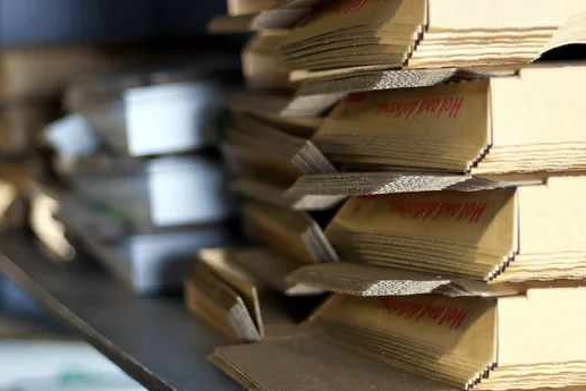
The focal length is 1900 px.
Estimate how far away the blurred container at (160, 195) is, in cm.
164.6
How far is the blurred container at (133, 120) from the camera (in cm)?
163.4
